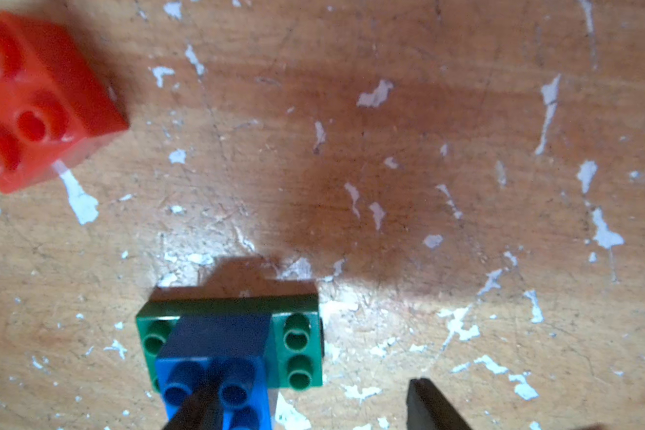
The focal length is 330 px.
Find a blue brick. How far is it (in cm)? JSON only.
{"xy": [215, 347], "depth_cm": 9.8}
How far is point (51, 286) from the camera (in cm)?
12.1
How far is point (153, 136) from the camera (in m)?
0.104
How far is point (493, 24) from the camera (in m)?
0.093
